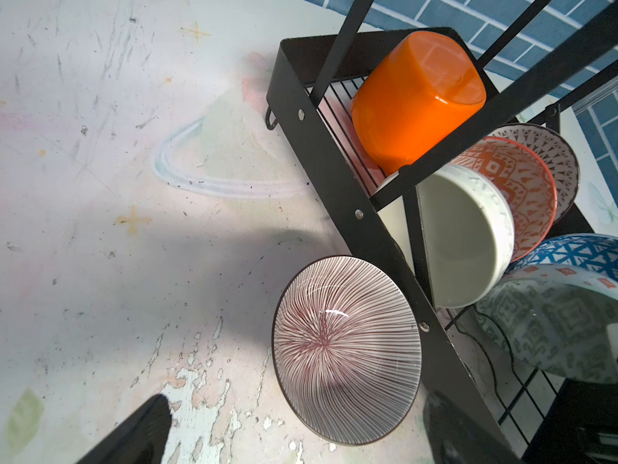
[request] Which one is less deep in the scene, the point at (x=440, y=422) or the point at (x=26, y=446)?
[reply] the point at (x=440, y=422)
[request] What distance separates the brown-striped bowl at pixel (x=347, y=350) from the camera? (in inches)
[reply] 8.6 in
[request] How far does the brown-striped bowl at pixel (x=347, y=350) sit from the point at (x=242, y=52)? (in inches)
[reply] 12.7 in
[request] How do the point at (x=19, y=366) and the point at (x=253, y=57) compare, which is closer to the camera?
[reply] the point at (x=19, y=366)
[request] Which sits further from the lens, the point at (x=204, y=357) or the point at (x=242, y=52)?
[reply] the point at (x=242, y=52)
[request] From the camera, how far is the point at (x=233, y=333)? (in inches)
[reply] 8.0 in
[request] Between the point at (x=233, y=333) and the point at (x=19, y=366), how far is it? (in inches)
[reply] 5.3 in
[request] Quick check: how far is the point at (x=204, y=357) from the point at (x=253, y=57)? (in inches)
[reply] 12.2 in
